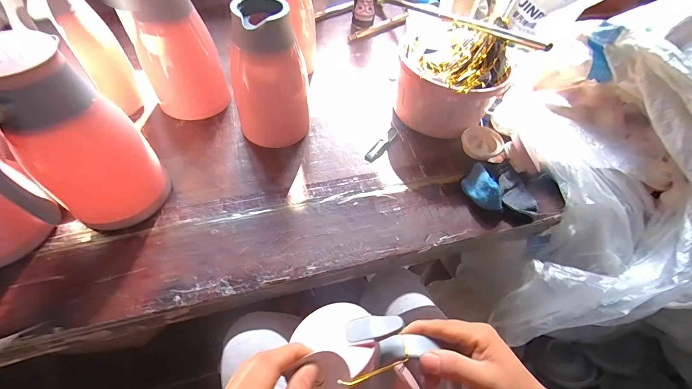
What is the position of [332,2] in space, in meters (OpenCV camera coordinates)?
(-0.044, -0.649, 1.032)

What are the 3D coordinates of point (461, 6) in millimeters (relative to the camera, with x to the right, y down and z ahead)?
(297, -485, 786)

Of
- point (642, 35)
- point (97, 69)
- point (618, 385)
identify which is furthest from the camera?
point (618, 385)

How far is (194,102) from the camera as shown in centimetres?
60.8

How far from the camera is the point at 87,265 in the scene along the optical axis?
1.426 feet

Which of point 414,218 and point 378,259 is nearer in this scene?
point 378,259

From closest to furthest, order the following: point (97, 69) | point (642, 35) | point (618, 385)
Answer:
1. point (97, 69)
2. point (642, 35)
3. point (618, 385)

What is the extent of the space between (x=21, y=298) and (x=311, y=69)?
26.16 inches

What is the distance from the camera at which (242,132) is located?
23.87 inches

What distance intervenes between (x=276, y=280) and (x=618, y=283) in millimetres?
543

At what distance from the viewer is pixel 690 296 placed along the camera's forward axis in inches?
20.22

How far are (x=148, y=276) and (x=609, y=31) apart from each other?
913mm

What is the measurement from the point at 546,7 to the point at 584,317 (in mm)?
1669

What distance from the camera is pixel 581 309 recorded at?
1.659ft

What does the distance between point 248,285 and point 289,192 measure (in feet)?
0.562

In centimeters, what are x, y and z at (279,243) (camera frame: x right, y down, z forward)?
(-10.5, 7.7, 47.8)

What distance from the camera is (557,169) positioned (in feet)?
1.878

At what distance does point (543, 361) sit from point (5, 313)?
3.586ft

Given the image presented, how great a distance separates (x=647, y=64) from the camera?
547mm

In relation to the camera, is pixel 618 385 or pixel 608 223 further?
pixel 618 385

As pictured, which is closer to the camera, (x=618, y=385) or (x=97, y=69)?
(x=97, y=69)

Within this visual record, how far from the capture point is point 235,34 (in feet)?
1.524

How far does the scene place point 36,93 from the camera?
12.65 inches
